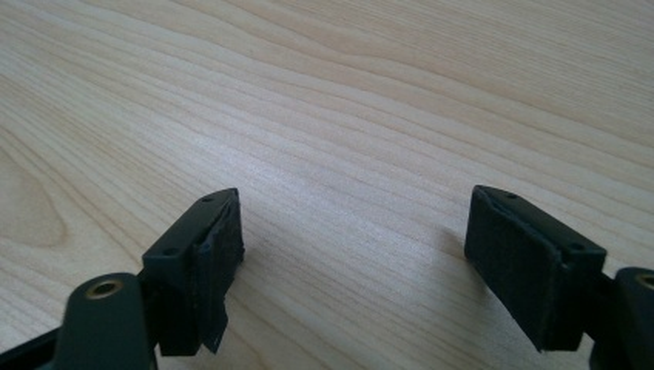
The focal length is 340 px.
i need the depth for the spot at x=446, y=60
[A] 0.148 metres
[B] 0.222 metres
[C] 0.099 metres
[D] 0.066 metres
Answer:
A
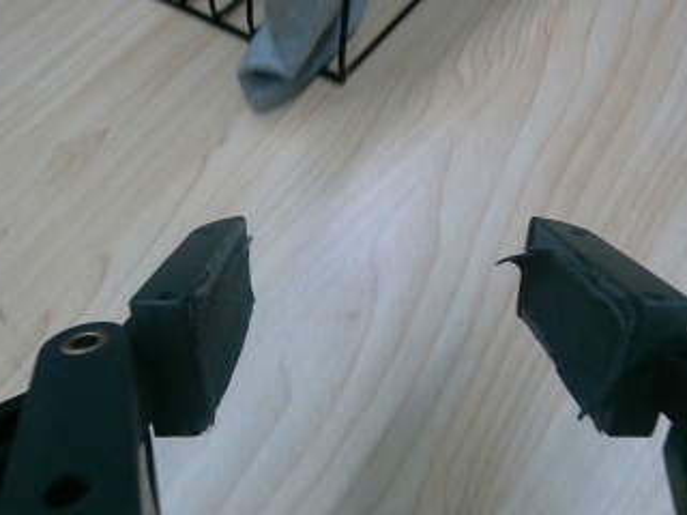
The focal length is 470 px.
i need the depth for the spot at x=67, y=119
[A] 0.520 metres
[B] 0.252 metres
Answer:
B
